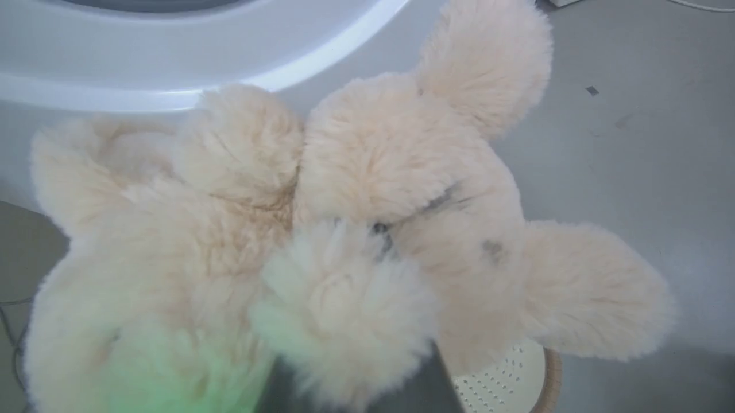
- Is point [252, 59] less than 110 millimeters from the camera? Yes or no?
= No.
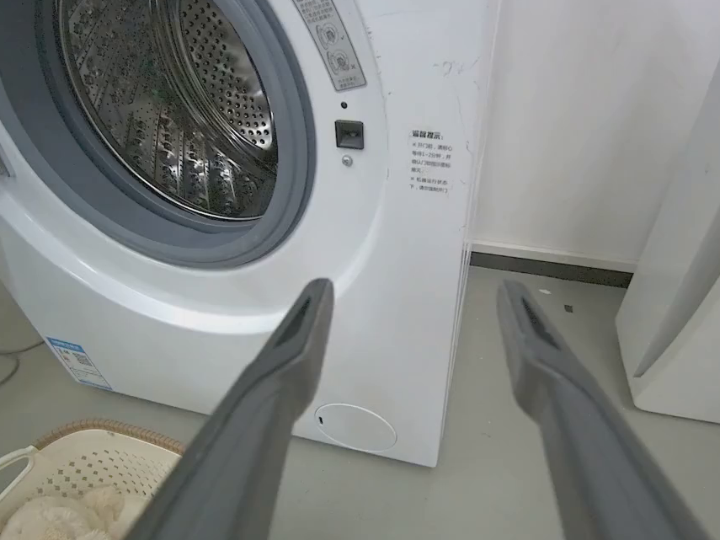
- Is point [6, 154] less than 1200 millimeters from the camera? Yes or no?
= Yes.
